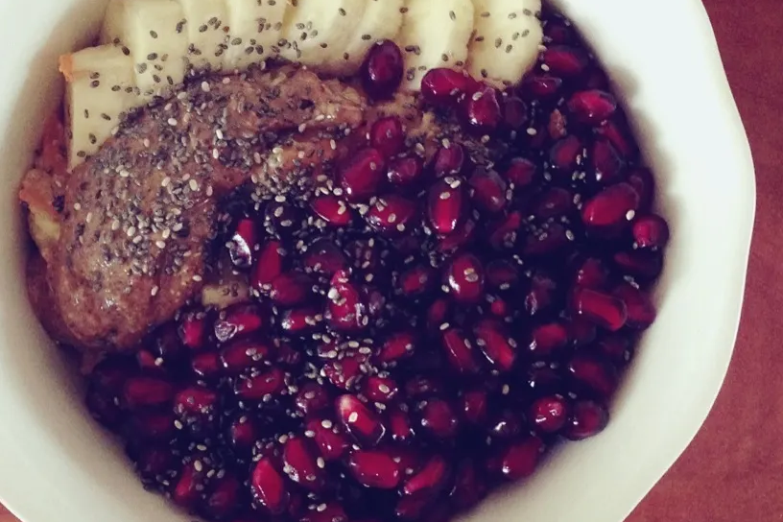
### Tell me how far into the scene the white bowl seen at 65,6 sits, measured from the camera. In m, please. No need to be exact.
0.24 meters

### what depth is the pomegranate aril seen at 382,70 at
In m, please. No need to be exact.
0.25 meters

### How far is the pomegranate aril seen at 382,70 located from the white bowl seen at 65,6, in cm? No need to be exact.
6 centimeters

